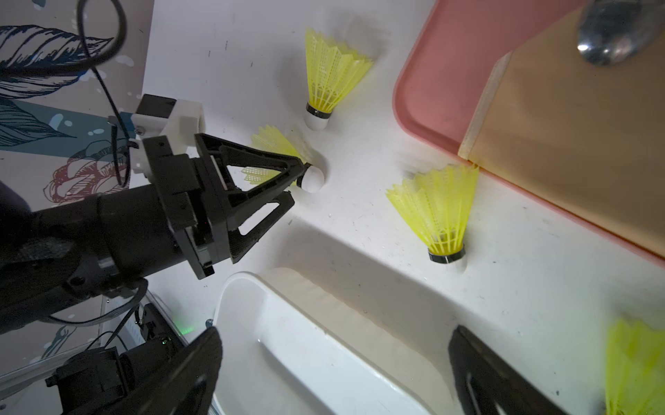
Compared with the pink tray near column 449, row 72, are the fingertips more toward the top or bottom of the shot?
bottom

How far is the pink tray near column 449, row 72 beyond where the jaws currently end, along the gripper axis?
15 centimetres

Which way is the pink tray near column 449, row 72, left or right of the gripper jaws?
right

